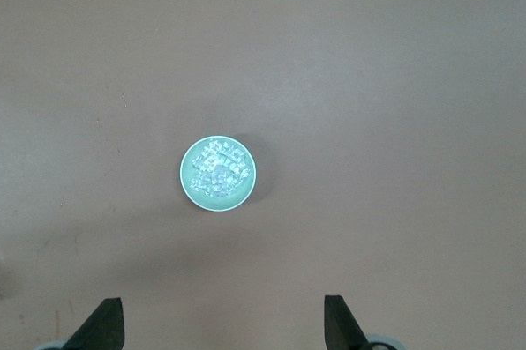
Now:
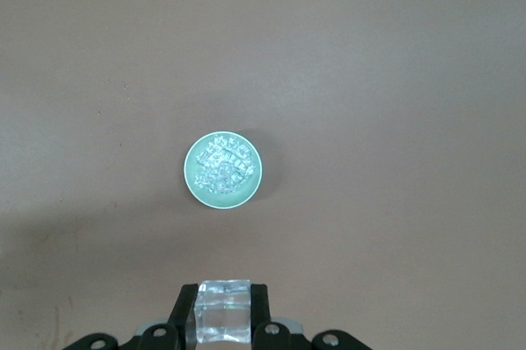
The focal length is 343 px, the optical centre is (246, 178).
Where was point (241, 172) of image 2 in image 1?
[236, 175]
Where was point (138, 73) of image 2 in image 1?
[135, 81]
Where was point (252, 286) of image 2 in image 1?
on the gripper
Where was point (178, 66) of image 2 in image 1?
[174, 74]
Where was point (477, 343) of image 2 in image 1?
[474, 343]
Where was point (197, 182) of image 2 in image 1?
[193, 186]
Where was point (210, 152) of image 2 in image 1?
[205, 157]
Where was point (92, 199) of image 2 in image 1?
[91, 204]
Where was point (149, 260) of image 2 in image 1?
[147, 263]
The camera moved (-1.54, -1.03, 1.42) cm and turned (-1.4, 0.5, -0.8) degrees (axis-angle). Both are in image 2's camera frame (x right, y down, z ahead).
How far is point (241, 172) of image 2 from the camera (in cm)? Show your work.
Same point in image 1: (236, 175)
Lens distortion: small
Without the rotation = (236, 175) rotated by (1.4, -0.5, 0.8) degrees = (233, 166)
Parallax in x = 233 - 241 = -8 px, too small to triangulate
Depth ~ 61.2 cm
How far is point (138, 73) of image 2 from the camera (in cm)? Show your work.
Same point in image 1: (135, 81)
Lens distortion: small
Without the rotation = (135, 81) rotated by (1.4, -0.5, 0.8) degrees = (132, 70)
Parallax in x = 132 - 138 = -6 px, too small to triangulate
Depth ~ 61.4 cm
